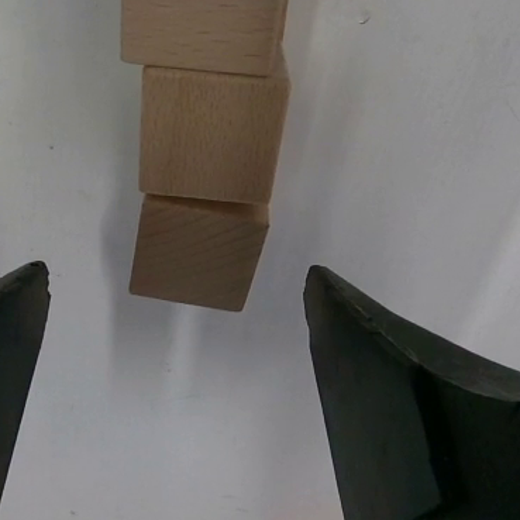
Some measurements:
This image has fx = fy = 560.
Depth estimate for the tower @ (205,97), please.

11.0cm.

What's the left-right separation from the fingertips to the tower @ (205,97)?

0.7cm right.

